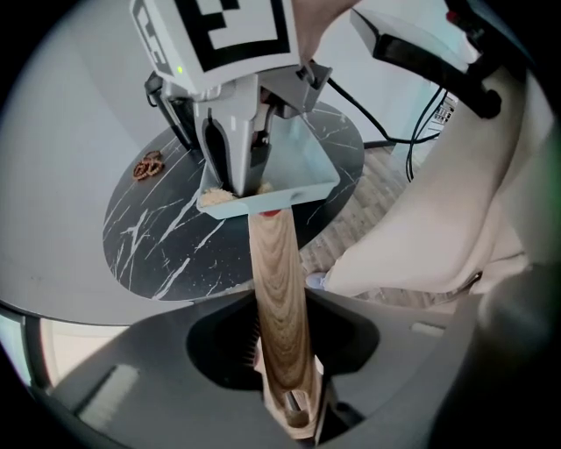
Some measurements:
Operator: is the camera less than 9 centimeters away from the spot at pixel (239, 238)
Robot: No
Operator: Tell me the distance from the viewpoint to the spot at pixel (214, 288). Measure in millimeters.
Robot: Around 127 millimeters
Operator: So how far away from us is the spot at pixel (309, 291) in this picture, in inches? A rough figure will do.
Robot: Around 3 inches
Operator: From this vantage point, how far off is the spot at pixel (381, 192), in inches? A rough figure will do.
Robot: Around 38 inches
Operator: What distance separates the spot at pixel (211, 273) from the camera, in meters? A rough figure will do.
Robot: Around 0.13 meters
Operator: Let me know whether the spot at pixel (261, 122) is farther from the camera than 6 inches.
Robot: No
